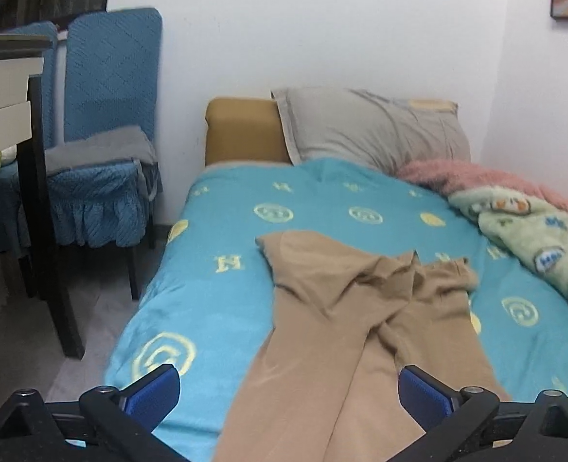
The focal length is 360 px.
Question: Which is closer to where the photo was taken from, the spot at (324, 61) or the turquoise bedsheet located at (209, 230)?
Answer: That would be the turquoise bedsheet located at (209, 230).

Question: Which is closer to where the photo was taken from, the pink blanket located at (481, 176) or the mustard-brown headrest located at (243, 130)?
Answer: That would be the pink blanket.

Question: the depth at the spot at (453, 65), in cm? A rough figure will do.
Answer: The depth is 121 cm.

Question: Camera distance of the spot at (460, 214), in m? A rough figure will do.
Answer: The spot at (460, 214) sits about 0.90 m away.

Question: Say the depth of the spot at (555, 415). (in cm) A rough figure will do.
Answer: 7 cm or so.

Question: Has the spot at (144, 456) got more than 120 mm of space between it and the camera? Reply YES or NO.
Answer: NO

